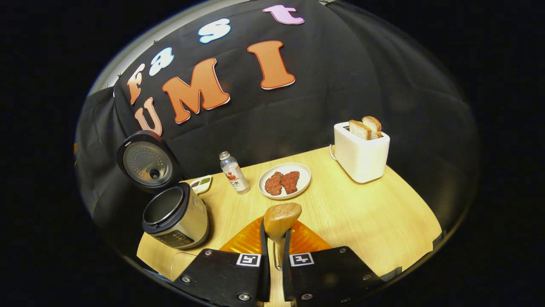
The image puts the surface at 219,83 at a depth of 518 mm.
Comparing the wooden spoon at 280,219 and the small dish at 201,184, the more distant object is the small dish.
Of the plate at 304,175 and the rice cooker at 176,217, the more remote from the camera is the plate.
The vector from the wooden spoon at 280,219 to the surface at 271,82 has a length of 615 mm.
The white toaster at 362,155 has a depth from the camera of 318 mm.
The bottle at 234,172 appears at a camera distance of 470 mm.
